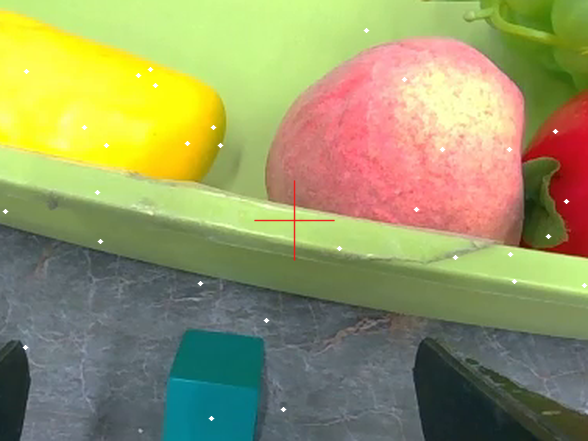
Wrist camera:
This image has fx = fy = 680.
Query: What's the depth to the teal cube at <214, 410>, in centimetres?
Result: Around 18.0 cm.
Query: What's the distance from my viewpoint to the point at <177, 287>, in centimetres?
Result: Its depth is about 22.1 cm.
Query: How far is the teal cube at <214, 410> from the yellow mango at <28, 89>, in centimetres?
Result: They're about 10.3 cm apart.
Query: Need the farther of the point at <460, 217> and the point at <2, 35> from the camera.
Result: The point at <2, 35> is further.
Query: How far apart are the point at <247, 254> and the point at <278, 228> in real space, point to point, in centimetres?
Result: About 2.9 cm apart.
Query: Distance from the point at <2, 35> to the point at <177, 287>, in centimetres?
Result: It comes to 9.3 cm.
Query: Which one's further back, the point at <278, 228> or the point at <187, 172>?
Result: I think the point at <187, 172>.
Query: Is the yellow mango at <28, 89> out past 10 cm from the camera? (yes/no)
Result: Yes
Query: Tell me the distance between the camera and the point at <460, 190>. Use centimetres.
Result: Estimated at 16.5 cm.
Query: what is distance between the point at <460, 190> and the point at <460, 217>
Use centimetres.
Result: Best guess: 0.6 cm.
